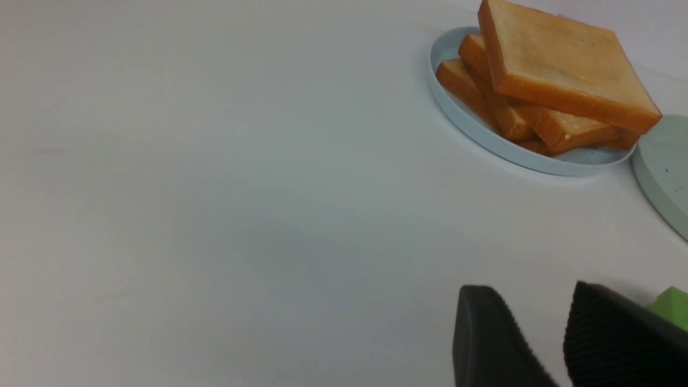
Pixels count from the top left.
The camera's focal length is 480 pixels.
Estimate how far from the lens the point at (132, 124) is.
29.2 centimetres.
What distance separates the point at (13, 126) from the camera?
26.9 centimetres.
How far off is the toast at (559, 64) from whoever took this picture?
34.4 centimetres.
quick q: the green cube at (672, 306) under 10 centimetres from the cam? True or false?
False.
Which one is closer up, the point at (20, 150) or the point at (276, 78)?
The point at (20, 150).
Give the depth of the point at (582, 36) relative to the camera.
38.7 centimetres.
